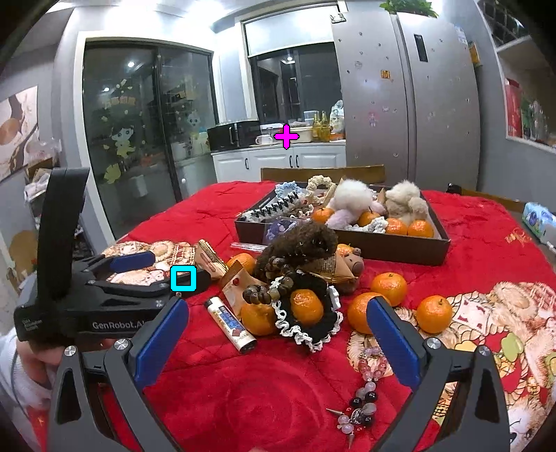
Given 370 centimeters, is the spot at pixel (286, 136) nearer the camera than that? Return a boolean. true
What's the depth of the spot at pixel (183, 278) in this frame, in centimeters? approximately 14.5 centimeters
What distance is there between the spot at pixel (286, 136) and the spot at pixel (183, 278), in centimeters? approximately 191.6 centimeters
